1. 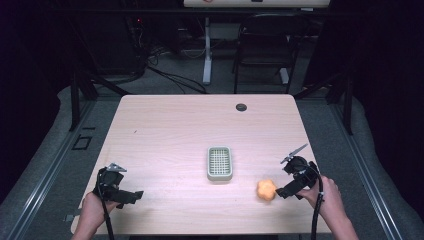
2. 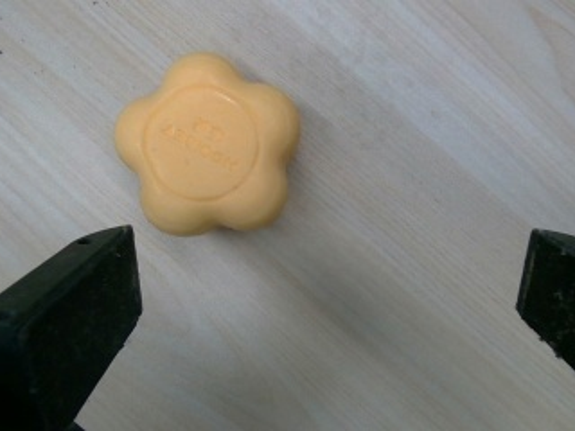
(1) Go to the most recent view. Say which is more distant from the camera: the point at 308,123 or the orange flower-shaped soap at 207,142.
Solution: The point at 308,123
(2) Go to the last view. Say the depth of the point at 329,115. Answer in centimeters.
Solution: 16.5 centimetres
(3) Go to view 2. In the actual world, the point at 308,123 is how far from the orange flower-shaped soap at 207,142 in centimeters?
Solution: 5.2 centimetres
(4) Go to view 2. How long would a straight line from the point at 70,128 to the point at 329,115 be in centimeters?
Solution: 11.0 centimetres
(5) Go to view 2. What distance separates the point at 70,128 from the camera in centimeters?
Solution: 16.7 centimetres
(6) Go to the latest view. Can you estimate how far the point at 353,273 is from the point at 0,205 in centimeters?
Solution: 15.4 centimetres
